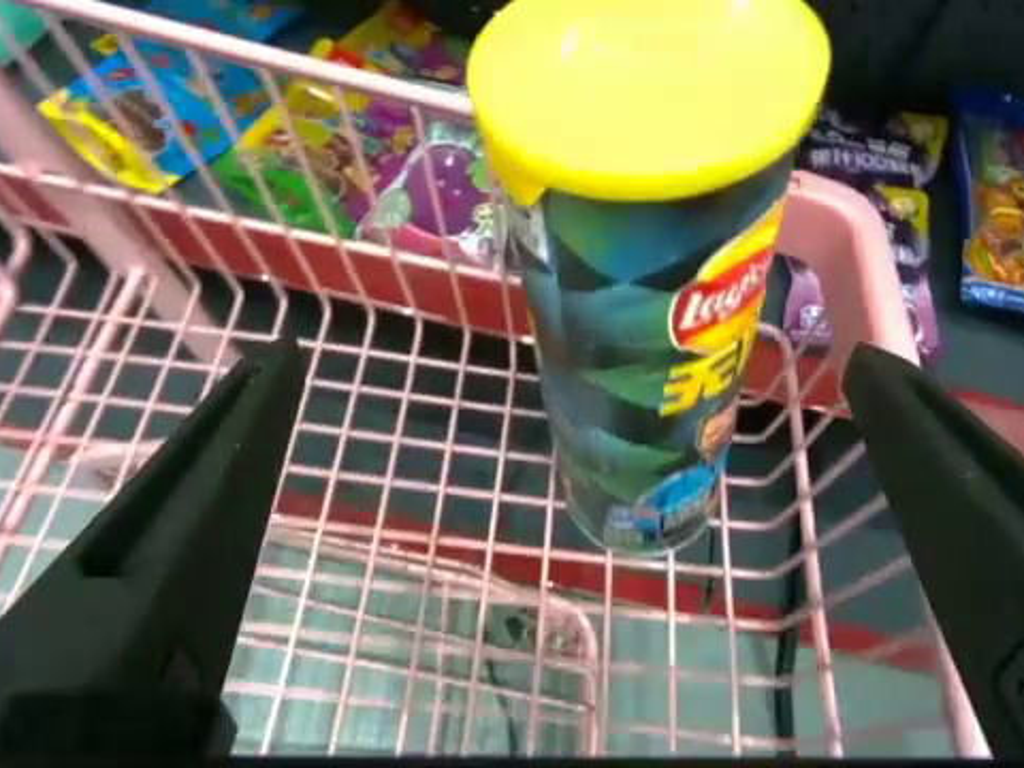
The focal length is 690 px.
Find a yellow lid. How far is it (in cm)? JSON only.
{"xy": [643, 97], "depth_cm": 12.9}
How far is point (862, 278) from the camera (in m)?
0.226
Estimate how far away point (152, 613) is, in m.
0.074
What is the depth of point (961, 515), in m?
0.090
